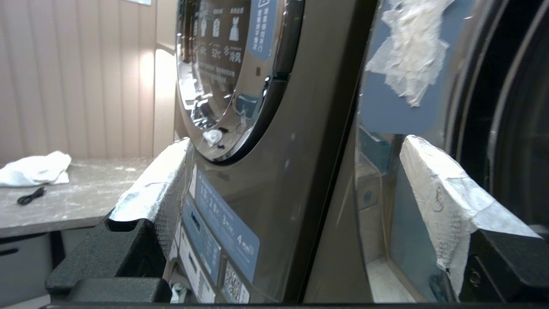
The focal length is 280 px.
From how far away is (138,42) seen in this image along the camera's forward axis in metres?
1.274

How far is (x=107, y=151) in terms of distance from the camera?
138.3 cm

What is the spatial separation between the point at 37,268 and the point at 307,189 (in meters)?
1.188

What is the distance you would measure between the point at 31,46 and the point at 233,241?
119.5 centimetres

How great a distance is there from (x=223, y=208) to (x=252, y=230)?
0.108 m

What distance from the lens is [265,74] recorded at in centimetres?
39.6

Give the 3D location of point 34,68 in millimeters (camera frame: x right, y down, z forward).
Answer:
(-963, -345, 1123)

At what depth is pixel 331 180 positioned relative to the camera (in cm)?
37.6

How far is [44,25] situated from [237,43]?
1.077 m

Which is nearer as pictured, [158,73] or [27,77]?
[27,77]

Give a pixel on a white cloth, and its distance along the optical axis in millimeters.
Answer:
(34,169), 1075 millimeters

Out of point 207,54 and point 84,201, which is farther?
point 84,201

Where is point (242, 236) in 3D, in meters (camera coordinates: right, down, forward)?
(-0.055, 0.144, 0.490)

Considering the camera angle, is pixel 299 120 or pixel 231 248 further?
pixel 231 248

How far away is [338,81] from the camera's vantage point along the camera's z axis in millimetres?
337

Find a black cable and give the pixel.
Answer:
[30, 198]

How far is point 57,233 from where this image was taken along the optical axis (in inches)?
40.50

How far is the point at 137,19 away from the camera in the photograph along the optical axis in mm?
1236

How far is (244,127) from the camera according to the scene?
456mm
